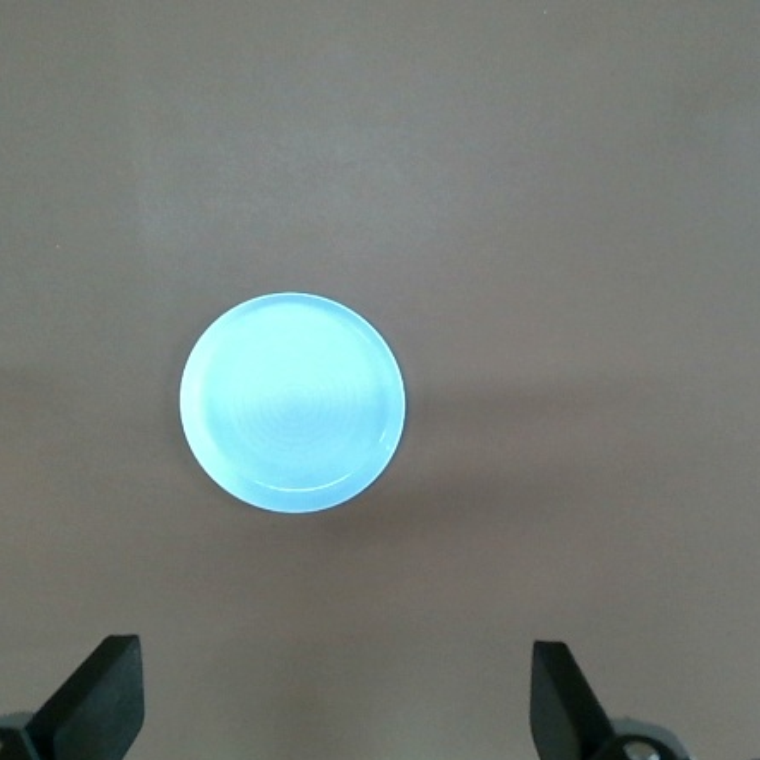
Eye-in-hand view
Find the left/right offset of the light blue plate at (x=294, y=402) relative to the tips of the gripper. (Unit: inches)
2.5 in to the left
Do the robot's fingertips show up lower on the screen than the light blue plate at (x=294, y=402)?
Yes
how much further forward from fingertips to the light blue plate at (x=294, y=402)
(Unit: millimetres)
About 400 mm
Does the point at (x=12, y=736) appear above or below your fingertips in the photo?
Below
